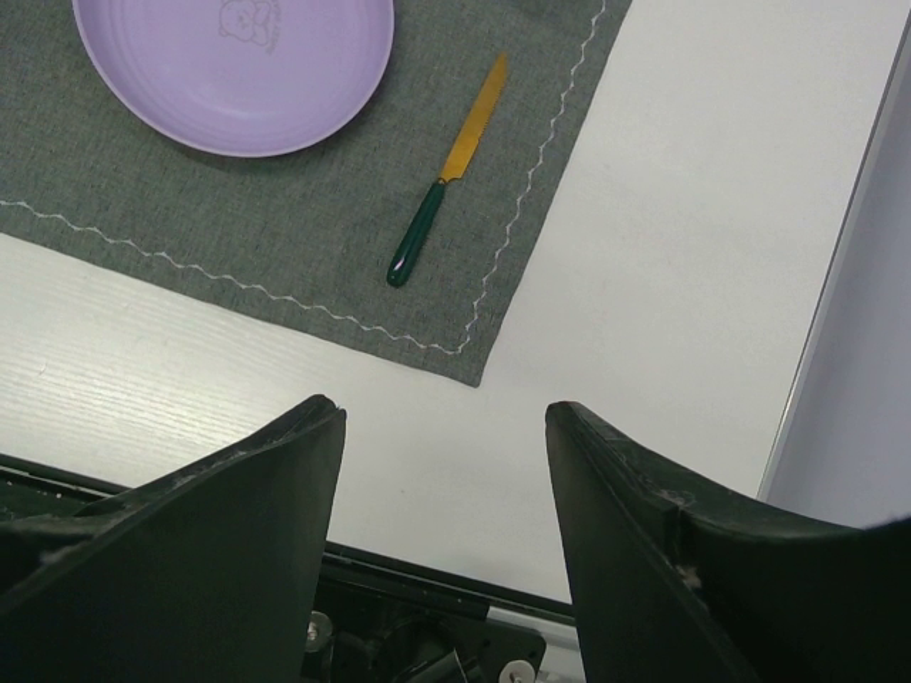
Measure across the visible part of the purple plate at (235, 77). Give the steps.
True size ≈ 17.4 cm
Opposite edges: (103, 78), (380, 78)
Size in pixels = 380 - 103 = 277 px
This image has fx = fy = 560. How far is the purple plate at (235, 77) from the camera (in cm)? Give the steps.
Depth = focal length · true size / size in pixels = 560 · 17.4 / 277 = 35.2 cm
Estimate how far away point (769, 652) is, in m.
0.052
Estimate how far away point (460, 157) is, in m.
0.416
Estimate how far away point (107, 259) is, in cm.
37.2
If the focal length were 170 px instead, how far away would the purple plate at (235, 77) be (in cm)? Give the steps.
Depth = focal length · true size / size in pixels = 170 · 17.4 / 277 = 10.7 cm
